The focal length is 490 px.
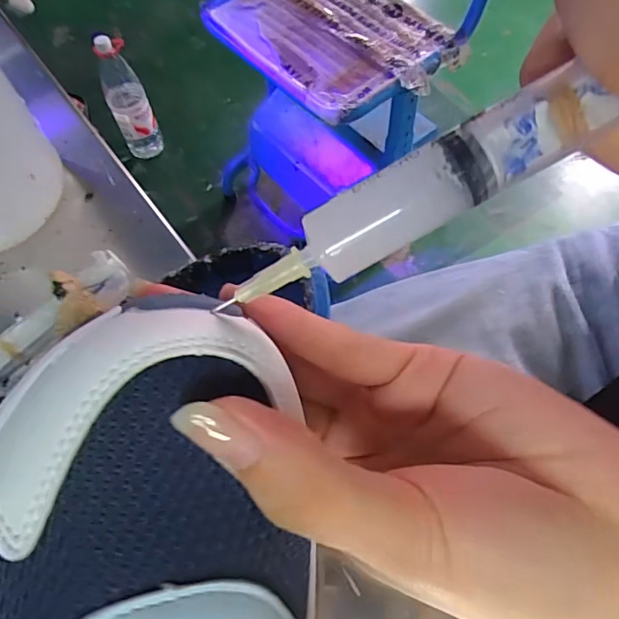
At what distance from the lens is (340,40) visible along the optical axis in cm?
78.3

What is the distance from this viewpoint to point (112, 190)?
301 millimetres

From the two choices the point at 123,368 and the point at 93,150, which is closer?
the point at 123,368

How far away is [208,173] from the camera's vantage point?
1319mm

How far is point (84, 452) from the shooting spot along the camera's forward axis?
0.100 metres

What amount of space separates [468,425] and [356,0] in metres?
0.886

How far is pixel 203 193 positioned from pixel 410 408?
119.8 centimetres

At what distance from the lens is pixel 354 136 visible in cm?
94.4

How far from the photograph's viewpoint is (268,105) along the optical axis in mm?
1095

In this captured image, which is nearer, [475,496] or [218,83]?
[475,496]

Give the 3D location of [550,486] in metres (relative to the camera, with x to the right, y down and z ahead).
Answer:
(0.062, 0.046, 0.127)

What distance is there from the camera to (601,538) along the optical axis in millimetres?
118

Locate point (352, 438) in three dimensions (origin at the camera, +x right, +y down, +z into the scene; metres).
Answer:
(0.014, 0.041, 0.156)

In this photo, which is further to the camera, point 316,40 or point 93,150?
point 316,40

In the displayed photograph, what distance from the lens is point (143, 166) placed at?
130.8cm

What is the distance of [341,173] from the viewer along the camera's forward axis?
3.222 feet

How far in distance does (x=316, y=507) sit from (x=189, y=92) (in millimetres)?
1495

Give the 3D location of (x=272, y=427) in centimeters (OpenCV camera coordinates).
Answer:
(-0.8, 2.4, 10.1)

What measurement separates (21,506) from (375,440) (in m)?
0.096

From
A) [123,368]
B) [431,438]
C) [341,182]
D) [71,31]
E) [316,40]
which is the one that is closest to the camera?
[123,368]

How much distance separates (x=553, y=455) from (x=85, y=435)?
114 millimetres

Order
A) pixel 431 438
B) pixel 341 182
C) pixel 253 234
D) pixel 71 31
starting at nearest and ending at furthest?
pixel 431 438 → pixel 341 182 → pixel 253 234 → pixel 71 31

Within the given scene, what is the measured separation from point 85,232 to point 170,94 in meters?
1.250
